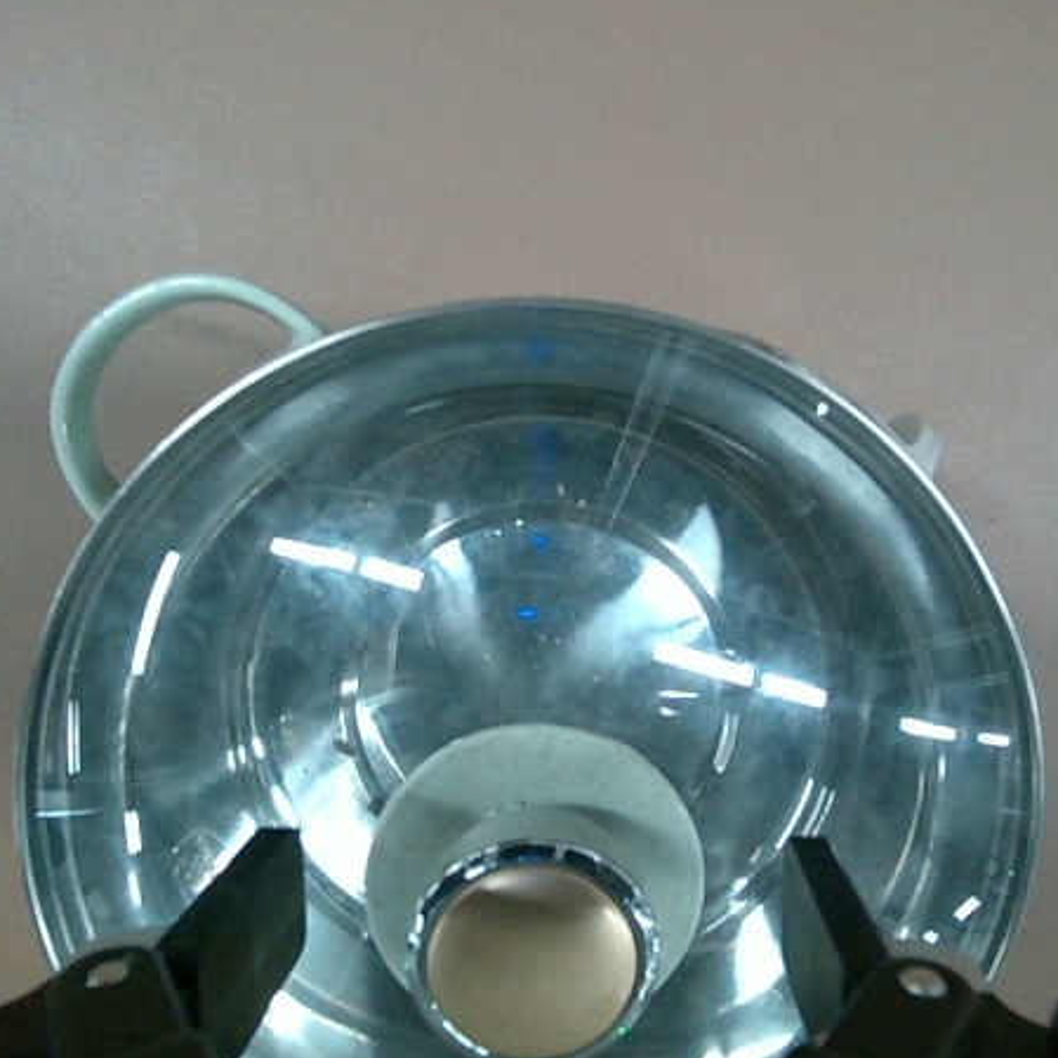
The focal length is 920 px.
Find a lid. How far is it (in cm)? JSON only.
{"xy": [465, 519], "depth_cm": 28.6}
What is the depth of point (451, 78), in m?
0.320
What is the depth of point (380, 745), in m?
0.299
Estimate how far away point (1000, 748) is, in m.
0.223
